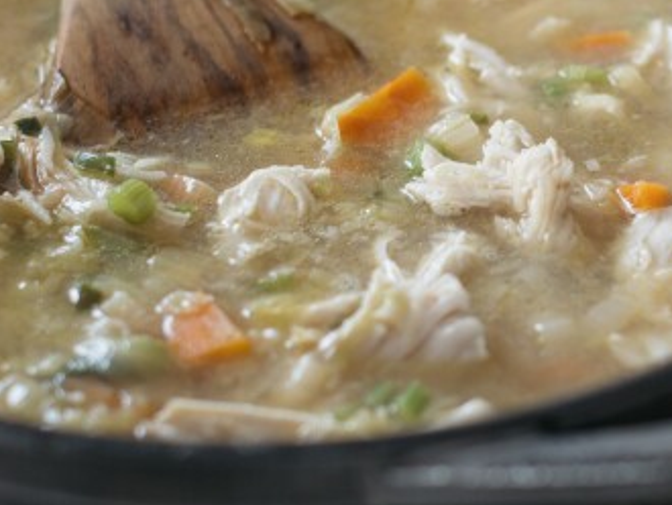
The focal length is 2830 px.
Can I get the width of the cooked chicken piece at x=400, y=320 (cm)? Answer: approximately 2.2 centimetres
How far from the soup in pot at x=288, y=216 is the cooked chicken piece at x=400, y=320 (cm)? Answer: approximately 5.5 centimetres
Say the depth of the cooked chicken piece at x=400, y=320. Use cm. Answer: approximately 58.4 centimetres
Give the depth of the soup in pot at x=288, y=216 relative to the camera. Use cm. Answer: approximately 62.7 centimetres
